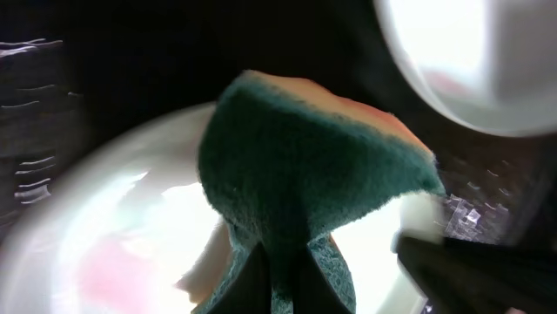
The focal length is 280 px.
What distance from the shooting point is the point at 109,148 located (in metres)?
0.100

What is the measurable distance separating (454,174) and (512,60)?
0.065 m

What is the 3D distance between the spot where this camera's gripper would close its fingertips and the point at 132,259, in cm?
6.5

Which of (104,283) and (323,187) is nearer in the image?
(323,187)

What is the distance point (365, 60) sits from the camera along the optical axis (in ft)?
0.398

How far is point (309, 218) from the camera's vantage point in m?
0.077

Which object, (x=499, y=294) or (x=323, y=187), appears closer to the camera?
(x=323, y=187)

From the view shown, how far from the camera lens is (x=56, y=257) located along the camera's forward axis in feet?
0.349

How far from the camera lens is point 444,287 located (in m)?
0.146

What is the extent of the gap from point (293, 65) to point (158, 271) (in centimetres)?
10.4

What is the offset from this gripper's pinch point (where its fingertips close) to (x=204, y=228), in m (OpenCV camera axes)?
(-0.032, -0.003, 0.027)

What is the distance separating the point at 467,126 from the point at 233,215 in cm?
13.8

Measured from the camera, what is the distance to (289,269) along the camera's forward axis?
0.083 m

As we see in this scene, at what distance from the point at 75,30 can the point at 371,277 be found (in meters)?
0.181

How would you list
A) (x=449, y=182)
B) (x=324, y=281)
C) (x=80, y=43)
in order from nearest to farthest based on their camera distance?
(x=324, y=281), (x=80, y=43), (x=449, y=182)

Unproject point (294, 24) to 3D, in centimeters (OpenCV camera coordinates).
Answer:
(0.5, -5.0, 10.7)

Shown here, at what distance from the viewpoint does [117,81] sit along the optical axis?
3.70 inches

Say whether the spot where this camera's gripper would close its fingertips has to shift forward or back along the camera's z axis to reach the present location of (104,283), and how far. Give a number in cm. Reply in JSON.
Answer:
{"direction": "forward", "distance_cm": 2.1}

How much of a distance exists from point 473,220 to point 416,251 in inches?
2.60

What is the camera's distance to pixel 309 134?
6.9 centimetres

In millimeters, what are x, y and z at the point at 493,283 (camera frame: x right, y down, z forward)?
(89, 52, 116)

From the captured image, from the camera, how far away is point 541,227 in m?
0.214

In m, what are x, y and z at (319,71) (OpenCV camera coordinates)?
(0.016, -0.036, 0.116)

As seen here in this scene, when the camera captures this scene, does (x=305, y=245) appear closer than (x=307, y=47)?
Yes

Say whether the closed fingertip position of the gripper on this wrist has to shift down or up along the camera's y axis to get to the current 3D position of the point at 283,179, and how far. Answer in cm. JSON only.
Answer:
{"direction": "up", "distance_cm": 2.8}

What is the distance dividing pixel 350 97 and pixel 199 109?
6.5 cm

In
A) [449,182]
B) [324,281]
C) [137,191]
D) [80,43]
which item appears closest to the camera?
[324,281]
